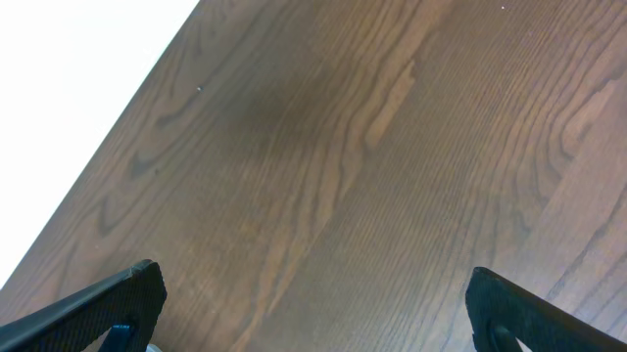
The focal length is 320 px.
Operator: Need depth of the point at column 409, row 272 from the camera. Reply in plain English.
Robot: From the lens, the point at column 409, row 272 is about 33.4cm away.
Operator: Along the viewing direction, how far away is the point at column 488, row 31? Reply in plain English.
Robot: Looking through the camera, the point at column 488, row 31 is about 36.9cm away.
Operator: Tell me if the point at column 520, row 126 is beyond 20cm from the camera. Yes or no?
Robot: yes
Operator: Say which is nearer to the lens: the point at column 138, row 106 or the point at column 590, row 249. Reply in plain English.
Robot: Checking the point at column 138, row 106 against the point at column 590, row 249, the one with less depth is the point at column 590, row 249.
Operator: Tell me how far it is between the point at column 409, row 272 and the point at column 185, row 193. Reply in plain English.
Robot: Measured point to point, the point at column 409, row 272 and the point at column 185, row 193 are 29.5cm apart.
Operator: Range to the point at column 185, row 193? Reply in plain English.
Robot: In camera coordinates, the point at column 185, row 193 has a depth of 42.3cm.
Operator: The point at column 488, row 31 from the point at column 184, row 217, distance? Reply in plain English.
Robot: The distance of the point at column 488, row 31 from the point at column 184, row 217 is about 43.8cm.
